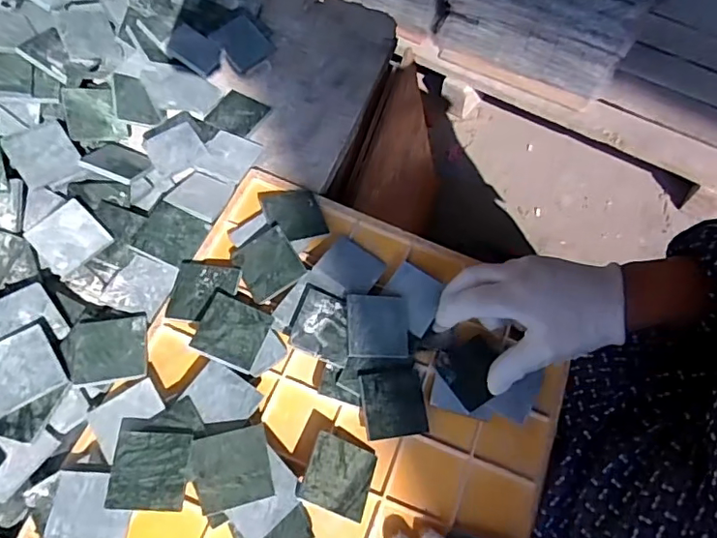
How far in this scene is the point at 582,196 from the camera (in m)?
1.094

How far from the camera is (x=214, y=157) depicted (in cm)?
51.7

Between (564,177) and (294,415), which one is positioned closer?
(294,415)

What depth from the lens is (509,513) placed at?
0.406 m

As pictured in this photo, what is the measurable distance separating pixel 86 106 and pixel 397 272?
1.059 feet

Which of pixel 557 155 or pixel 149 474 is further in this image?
pixel 557 155

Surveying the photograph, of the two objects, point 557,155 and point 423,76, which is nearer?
point 557,155

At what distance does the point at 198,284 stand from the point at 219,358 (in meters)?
0.070

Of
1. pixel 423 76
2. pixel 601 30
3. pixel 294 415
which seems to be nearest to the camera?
pixel 294 415

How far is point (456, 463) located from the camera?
41.8cm

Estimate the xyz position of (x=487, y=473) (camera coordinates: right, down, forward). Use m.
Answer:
(0.099, 0.157, 0.417)

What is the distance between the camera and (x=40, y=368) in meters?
0.405

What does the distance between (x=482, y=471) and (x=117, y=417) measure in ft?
0.894

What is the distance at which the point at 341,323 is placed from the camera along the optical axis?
0.435 metres

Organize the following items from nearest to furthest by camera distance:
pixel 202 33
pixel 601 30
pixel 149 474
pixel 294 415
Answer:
pixel 149 474, pixel 294 415, pixel 202 33, pixel 601 30

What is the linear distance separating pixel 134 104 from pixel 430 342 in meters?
0.357

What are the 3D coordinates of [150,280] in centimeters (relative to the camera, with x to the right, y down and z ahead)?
(-17.1, 0.9, 46.0)

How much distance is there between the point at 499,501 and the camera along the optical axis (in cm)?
41.0

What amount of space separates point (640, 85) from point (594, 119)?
172 mm

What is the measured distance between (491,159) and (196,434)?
93.9 centimetres

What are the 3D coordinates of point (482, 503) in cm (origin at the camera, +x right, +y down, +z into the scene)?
(9.3, 17.6, 40.9)

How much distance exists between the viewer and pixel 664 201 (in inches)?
41.90

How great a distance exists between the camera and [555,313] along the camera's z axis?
0.361 metres
